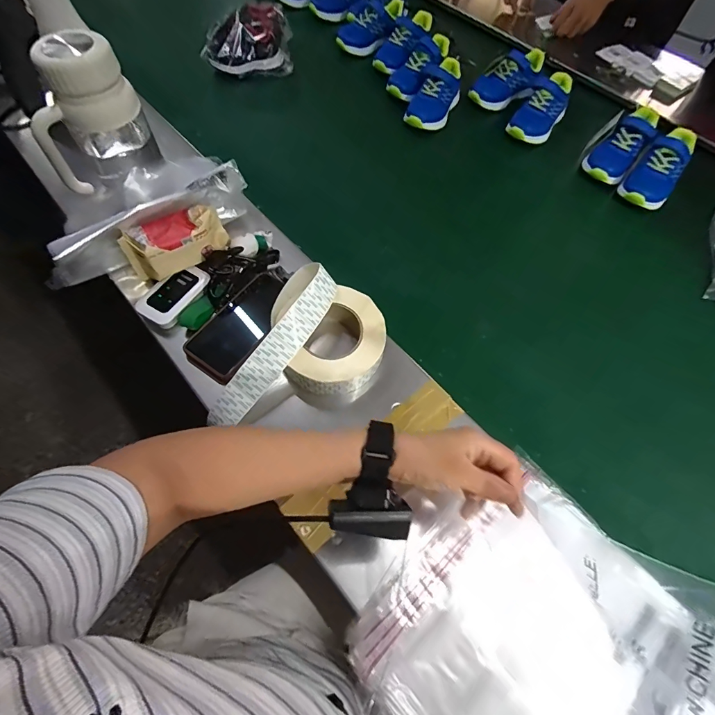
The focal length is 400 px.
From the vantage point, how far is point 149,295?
1.775ft

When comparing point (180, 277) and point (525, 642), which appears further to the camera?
point (180, 277)

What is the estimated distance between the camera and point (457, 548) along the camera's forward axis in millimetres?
421

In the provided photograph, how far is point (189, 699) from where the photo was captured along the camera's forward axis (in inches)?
7.22

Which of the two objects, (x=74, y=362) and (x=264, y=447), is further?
(x=74, y=362)

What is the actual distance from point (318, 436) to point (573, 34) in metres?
1.128

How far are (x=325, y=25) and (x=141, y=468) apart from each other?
46.35 inches

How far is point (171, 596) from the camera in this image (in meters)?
0.542

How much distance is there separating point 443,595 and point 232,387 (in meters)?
0.320

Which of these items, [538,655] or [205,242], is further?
[205,242]

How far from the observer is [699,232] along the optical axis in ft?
2.258

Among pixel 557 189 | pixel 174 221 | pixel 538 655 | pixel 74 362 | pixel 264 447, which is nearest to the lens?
pixel 264 447

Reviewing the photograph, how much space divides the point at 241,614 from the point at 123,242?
49.0 centimetres

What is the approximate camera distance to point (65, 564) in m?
0.215

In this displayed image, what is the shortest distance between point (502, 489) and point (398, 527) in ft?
0.304

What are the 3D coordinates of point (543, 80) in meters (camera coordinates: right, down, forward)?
(0.385, -0.572, 0.823)

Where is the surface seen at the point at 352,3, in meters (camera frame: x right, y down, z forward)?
(-0.012, -0.903, 1.017)

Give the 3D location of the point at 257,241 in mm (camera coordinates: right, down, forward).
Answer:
(-148, -171, 587)

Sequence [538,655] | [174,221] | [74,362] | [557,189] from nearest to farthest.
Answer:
[538,655] → [174,221] → [557,189] → [74,362]

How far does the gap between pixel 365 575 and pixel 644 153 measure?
83.2 centimetres

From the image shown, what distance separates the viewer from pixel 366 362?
1.587 ft

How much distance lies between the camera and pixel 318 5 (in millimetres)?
1011

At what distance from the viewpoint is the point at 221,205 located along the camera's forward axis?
595 mm
